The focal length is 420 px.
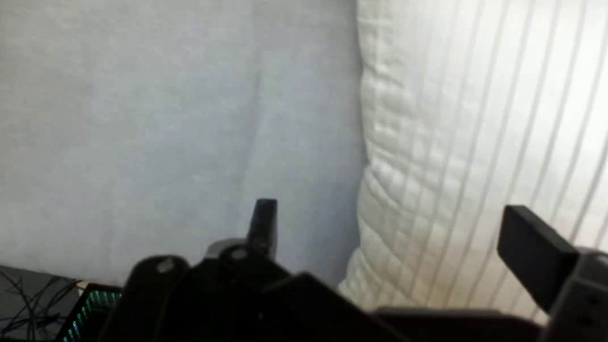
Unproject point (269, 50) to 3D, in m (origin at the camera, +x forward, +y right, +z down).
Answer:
(0.349, -0.028, -0.100)

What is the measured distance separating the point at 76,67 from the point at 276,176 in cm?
20.3

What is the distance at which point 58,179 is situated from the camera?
435 millimetres

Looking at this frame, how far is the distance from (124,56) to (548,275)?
347mm

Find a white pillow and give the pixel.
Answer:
(447, 144)

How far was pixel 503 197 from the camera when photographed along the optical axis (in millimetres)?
274

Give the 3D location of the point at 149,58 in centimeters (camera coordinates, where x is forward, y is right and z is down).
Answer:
(35.7, -13.2, -9.5)

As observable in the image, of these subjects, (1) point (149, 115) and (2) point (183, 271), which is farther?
(1) point (149, 115)

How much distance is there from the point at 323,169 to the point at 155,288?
323 millimetres

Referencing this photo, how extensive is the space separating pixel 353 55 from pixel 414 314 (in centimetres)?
28.6

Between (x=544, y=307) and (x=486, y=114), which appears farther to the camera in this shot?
(x=486, y=114)

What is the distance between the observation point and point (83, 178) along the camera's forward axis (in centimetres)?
43.3

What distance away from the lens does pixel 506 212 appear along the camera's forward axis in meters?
0.155

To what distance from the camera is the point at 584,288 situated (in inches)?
3.72

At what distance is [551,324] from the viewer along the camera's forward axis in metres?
0.082

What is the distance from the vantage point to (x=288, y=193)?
1.426 ft

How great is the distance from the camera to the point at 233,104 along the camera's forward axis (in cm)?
37.9

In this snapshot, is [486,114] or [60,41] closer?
[486,114]
